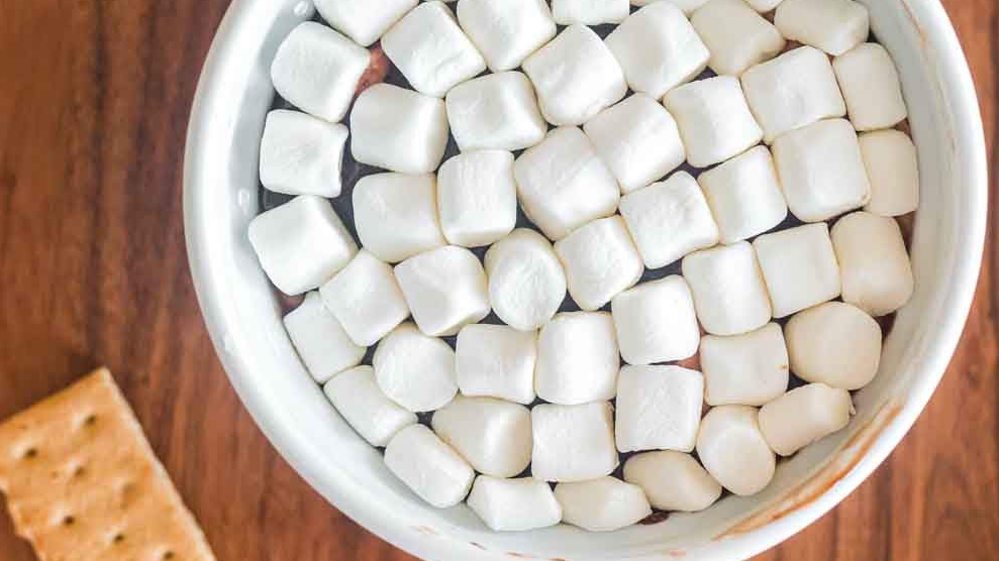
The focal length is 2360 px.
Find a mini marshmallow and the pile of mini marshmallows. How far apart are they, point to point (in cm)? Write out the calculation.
Mini marshmallow: pixel (564, 184), depth: about 40.0 cm
Pile of mini marshmallows: pixel (614, 191), depth: about 40.3 cm
Gap across the image: about 0.9 cm
Depth gap = 40.3 - 40.0 = 0.3 cm
Distance = sqrt(gap across the image^2 + depth gap^2) = sqrt(0.9^2 + 0.3^2) = 0.9 cm
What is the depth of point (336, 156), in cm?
40.5
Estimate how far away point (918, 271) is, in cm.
39.5
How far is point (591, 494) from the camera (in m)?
0.40
